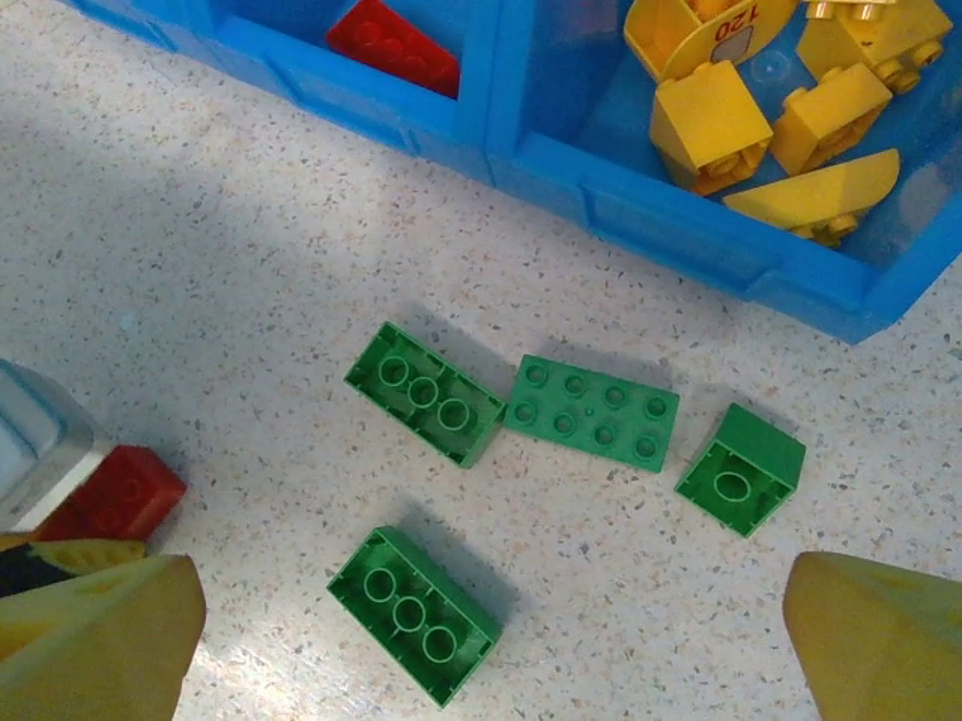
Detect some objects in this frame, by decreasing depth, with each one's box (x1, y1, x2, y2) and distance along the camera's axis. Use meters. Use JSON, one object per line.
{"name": "red toy brick", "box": [326, 0, 460, 99], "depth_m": 0.280}
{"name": "green toy brick", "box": [344, 323, 505, 469], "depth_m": 0.240}
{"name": "yellow toy brick", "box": [649, 60, 773, 195], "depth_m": 0.230}
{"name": "green toy brick", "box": [328, 527, 501, 707], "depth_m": 0.230}
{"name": "green toy brick", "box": [505, 356, 679, 472], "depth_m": 0.229}
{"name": "blue plastic bin", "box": [69, 0, 962, 342], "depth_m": 0.229}
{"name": "yellow toy brick", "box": [770, 63, 893, 176], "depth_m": 0.223}
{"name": "yellow toy brick", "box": [797, 0, 953, 95], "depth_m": 0.221}
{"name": "yellow toy brick", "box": [723, 149, 900, 248], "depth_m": 0.215}
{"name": "green toy brick", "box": [675, 404, 806, 538], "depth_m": 0.213}

